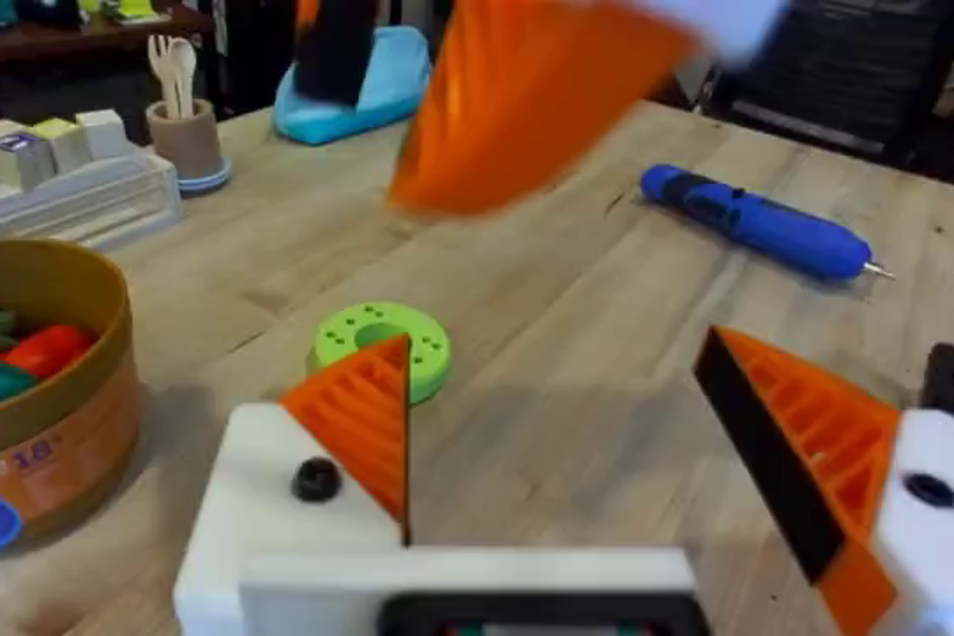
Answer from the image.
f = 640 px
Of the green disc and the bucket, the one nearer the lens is the bucket.
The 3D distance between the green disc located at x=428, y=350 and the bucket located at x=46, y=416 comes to 222 millimeters.
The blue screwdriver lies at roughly 564 millimeters from the camera.
